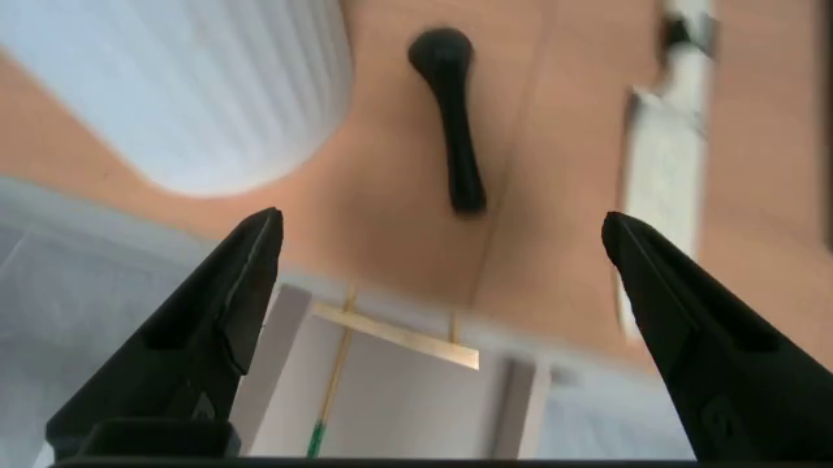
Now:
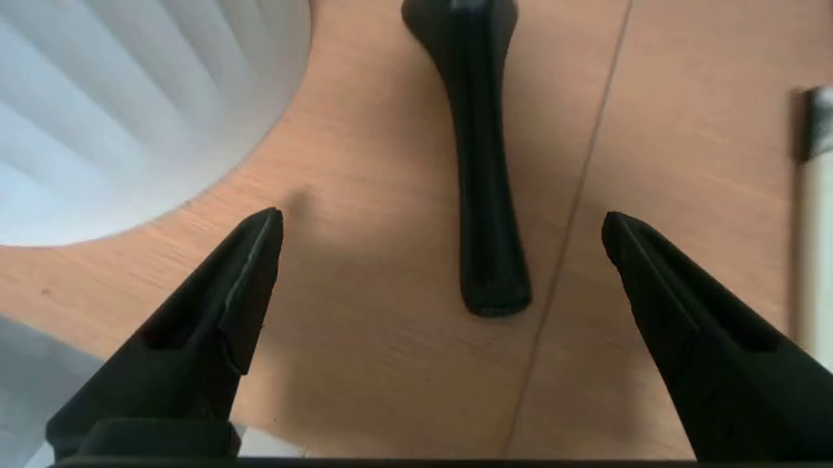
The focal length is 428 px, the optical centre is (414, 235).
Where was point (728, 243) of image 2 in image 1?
[589, 178]
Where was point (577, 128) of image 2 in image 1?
[510, 120]
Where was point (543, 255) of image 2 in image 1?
[492, 189]
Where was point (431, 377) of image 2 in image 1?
[436, 251]
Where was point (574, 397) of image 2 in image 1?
[508, 256]
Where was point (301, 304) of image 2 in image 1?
[364, 220]
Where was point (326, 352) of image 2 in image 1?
[380, 242]
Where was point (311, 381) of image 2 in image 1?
[374, 257]
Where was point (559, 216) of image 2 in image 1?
[500, 169]
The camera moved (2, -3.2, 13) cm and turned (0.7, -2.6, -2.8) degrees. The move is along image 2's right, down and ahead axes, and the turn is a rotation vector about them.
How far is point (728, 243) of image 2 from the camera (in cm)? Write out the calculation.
Same point in image 1: (589, 178)
Lens distortion: small
With the camera's turn undone = (589, 178) rotated by (-0.7, 2.6, 2.8) degrees = (614, 191)
Shift in x = 614 - 728 = -114 px
Pixels from centre = 614 - 414 = 200 px
Depth = (focal length * move right - pixels from centre * move ahead) / shift = (428 * 2 - 200 * 13) / (-114) = (856 - 2600) / (-114) = -1744 / (-114) = 15.3 cm
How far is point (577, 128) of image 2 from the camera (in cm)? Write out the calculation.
Same point in image 1: (510, 120)
Lens distortion: small
With the camera's turn undone = (510, 120) rotated by (-0.7, 2.6, 2.8) degrees = (536, 130)
Shift in x = 536 - 577 = -41 px
Pixels from centre = 536 - 414 = 122 px
Depth = (focal length * move right - pixels from centre * move ahead) / shift = (428 * 2 - 122 * 13) / (-41) = (856 - 1586) / (-41) = -730 / (-41) = 17.8 cm
